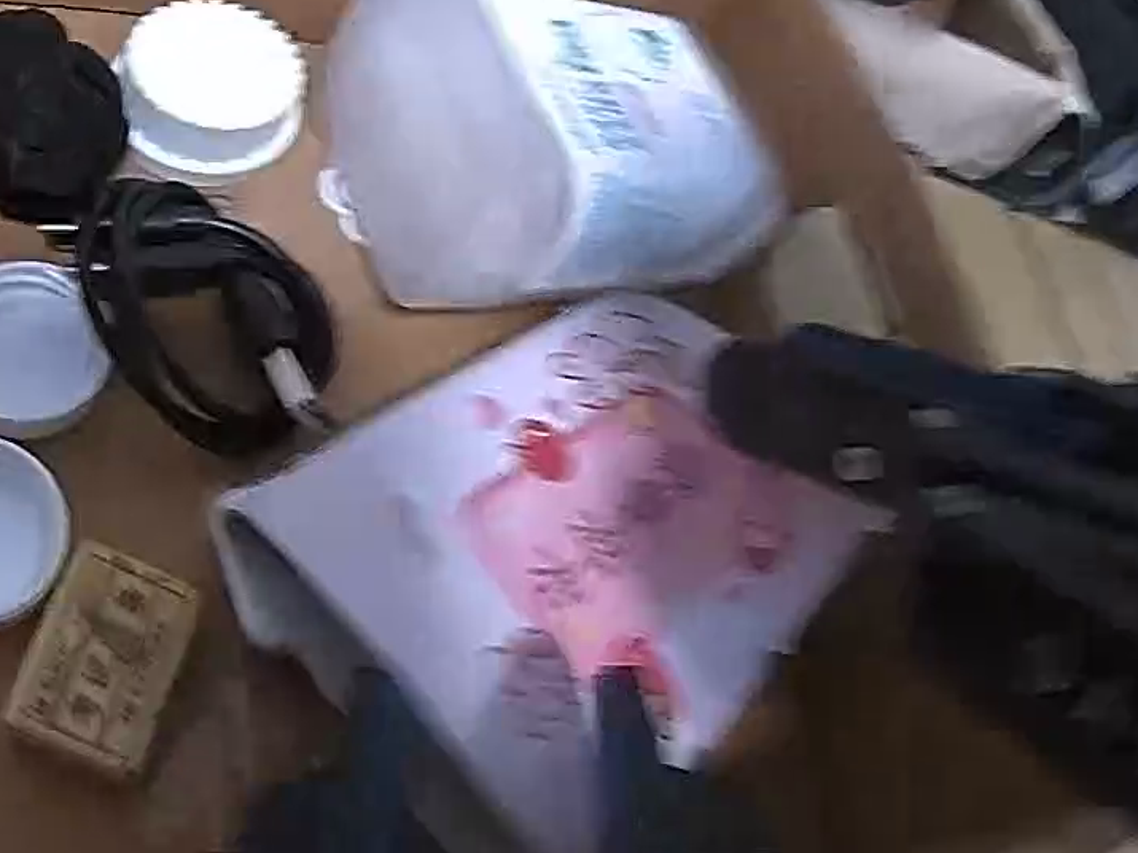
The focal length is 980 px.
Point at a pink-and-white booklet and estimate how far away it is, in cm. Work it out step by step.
Pixel: (548, 529)
Edge pixels: (408, 397), (722, 747)
Span in pixels = sqrt((722 - 408)^2 + (747 - 397)^2) = 470 px
Real span: about 7.3 cm
Depth = focal length * real span / span in pixels = 980 * 7.3 / 470 = 15.2 cm
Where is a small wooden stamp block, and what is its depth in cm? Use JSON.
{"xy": [101, 658], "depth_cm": 13.0}
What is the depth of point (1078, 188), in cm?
40.3
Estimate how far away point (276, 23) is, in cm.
19.9
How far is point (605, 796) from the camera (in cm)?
9.9
